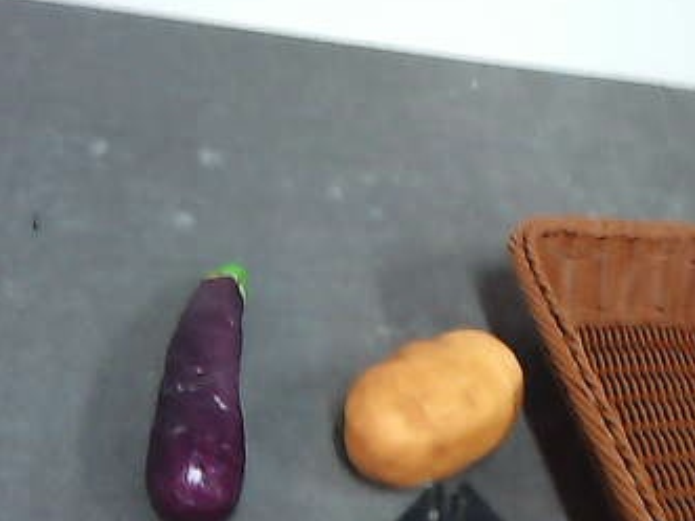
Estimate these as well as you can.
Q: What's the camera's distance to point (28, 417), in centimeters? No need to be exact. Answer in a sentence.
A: From the viewpoint of this photo, point (28, 417) is 43 cm away.
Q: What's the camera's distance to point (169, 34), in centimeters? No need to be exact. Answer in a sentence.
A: From the viewpoint of this photo, point (169, 34) is 75 cm away.
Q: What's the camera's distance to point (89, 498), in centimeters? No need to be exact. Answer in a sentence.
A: From the viewpoint of this photo, point (89, 498) is 40 cm away.
